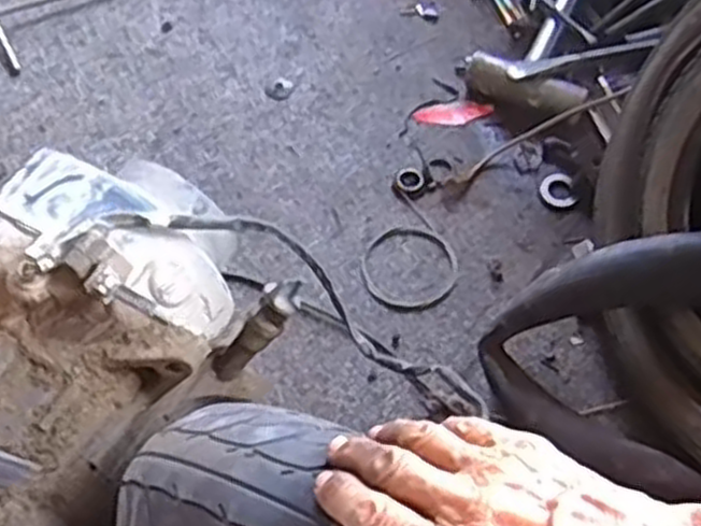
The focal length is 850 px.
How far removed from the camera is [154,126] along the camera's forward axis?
3.433ft

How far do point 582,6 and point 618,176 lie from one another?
0.379 meters

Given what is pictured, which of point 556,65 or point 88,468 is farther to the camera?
point 556,65

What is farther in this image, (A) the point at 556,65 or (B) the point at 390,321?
(A) the point at 556,65

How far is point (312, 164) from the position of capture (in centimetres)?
101.2

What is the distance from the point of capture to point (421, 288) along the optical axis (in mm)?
911

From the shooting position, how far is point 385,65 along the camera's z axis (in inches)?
43.65

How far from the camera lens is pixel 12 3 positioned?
1162 mm

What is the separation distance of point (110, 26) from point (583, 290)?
27.80 inches

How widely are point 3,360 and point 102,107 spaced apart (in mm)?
592

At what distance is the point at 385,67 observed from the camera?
1.105 m

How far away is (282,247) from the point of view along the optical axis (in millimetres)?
926

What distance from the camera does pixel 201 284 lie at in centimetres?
57.5

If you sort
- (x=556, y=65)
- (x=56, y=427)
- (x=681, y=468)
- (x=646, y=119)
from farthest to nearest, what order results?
(x=556, y=65) > (x=646, y=119) > (x=681, y=468) > (x=56, y=427)

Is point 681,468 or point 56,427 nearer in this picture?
point 56,427

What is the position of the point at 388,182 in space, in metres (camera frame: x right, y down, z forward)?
(0.046, -0.090, 0.996)

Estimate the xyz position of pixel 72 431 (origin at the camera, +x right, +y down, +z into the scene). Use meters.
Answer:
(-0.170, 0.105, 0.535)

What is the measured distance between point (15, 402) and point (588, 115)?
0.764 meters

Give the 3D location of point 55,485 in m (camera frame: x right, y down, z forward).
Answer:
(-0.179, 0.137, 0.527)

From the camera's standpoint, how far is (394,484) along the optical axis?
0.334 metres

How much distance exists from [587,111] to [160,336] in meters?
0.689

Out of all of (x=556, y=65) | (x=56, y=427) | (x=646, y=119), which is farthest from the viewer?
(x=556, y=65)

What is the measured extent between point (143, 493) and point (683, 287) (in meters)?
0.537
